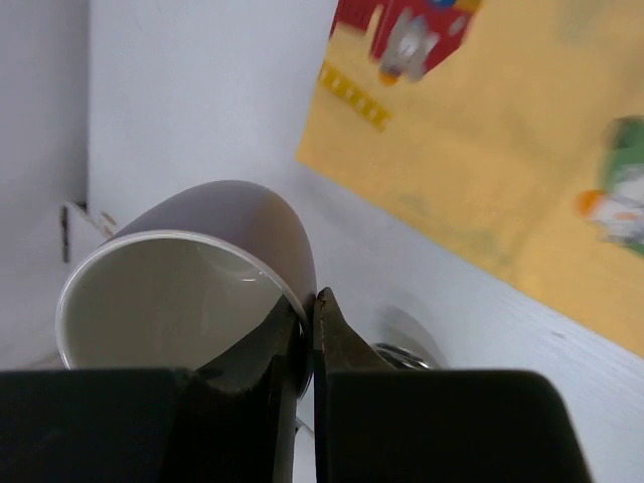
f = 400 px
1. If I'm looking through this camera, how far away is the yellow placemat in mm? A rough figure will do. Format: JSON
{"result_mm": 199}
